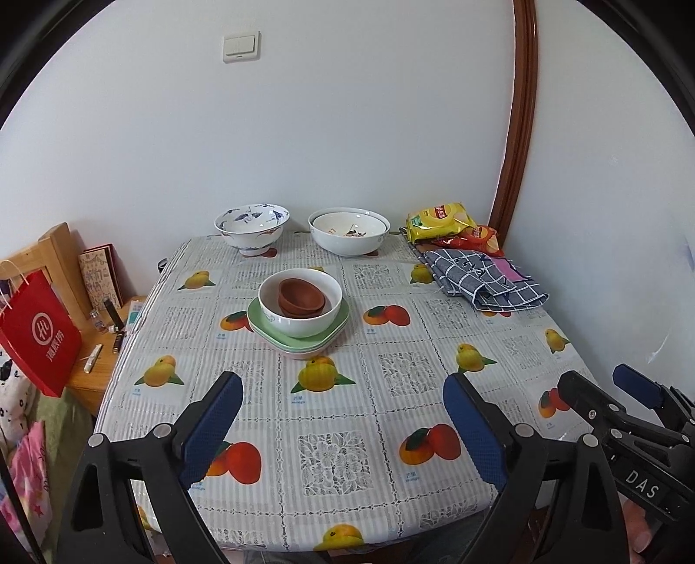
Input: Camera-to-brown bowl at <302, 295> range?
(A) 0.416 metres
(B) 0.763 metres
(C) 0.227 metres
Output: A
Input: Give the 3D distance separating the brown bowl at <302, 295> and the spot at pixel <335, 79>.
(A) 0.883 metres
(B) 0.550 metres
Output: B
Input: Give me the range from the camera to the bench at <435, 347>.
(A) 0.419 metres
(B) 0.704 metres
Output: A
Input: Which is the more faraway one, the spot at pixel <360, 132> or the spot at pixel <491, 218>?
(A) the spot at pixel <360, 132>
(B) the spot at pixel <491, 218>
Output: B
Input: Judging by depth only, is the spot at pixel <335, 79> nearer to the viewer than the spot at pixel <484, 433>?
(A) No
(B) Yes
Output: A
